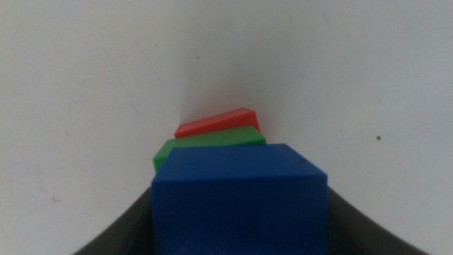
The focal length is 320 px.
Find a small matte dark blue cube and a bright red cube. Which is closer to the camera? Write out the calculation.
Small matte dark blue cube: at (240, 198), depth ≈ 9.4 cm
Bright red cube: at (216, 123), depth ≈ 21.3 cm
Compare the depths: 9.4 < 21.3
Closer to the camera: small matte dark blue cube
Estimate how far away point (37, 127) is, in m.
0.223
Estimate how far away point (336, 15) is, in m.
0.233
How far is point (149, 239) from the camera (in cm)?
9.6
